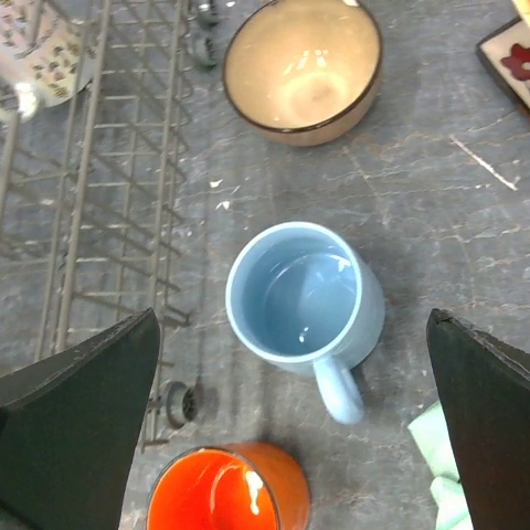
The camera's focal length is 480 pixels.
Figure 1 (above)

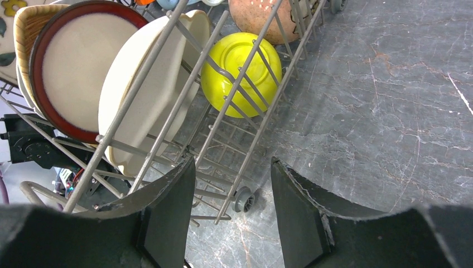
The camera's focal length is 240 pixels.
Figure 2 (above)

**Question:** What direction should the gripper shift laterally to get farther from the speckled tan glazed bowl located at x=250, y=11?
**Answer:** Left

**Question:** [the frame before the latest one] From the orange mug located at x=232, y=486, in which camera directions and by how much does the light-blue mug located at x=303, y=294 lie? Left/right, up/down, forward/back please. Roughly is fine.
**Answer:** 0.05 metres right, 0.13 metres up and 0.05 metres forward

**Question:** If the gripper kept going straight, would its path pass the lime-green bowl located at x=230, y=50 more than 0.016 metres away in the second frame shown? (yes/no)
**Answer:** Yes

